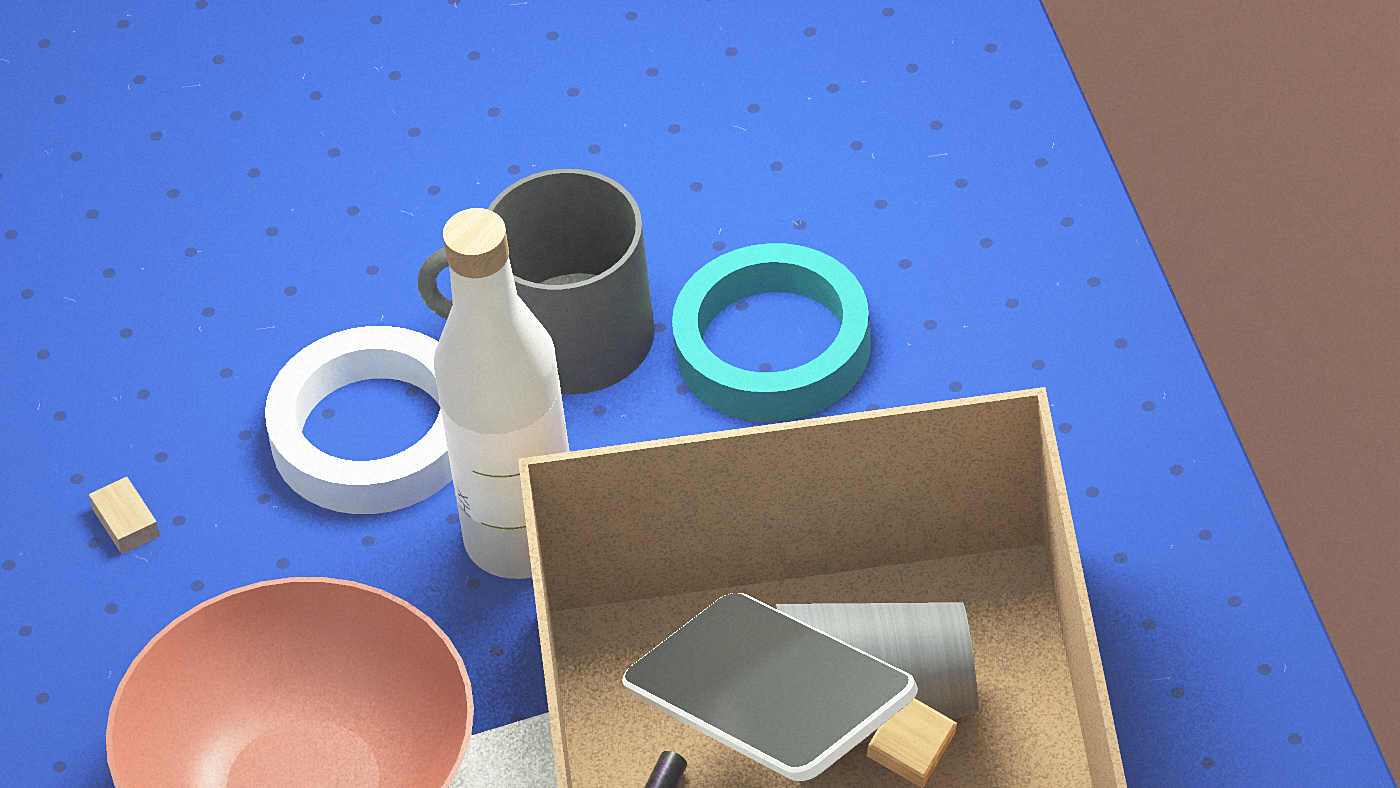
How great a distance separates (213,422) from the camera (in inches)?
114.32

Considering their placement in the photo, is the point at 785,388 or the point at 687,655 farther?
the point at 785,388

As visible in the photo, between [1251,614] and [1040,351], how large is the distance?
0.204 m

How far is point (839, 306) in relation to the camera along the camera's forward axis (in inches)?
114.33

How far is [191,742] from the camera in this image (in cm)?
275.3

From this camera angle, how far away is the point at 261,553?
284.5 cm

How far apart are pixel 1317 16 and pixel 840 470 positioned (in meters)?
1.653

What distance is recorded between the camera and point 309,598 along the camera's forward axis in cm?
276.6

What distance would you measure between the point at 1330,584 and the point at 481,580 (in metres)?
1.262

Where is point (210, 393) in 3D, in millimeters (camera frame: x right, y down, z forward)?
(-257, 0, 2917)

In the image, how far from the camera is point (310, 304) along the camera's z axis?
295.2 centimetres

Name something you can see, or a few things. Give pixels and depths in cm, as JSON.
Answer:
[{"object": "mug", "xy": [573, 273], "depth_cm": 294.6}]

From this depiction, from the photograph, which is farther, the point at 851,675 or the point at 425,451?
the point at 425,451

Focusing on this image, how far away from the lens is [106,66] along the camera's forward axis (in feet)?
10.093

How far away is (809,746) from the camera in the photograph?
8.463 feet

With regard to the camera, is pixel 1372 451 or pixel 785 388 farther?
pixel 1372 451

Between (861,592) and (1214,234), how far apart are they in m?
1.429

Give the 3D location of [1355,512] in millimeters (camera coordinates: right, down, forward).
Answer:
(470, 85, 3994)
